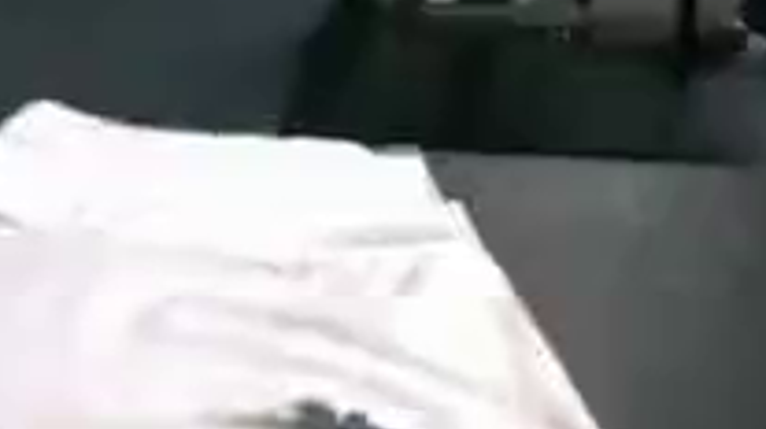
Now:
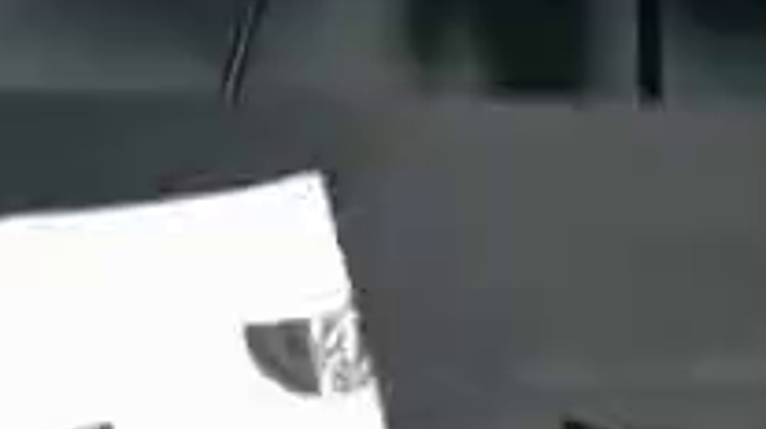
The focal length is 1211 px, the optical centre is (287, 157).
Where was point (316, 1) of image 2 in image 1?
hidden
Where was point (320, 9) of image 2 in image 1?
hidden
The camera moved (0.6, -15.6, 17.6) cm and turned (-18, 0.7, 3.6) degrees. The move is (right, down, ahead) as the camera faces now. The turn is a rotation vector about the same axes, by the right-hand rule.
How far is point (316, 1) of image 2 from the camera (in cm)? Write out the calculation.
Match in image 1: hidden, so can't triangulate
Estimated depth ≈ 196.2 cm
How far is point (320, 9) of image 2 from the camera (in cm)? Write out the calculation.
Match in image 1: hidden, so can't triangulate
Estimated depth ≈ 195.1 cm
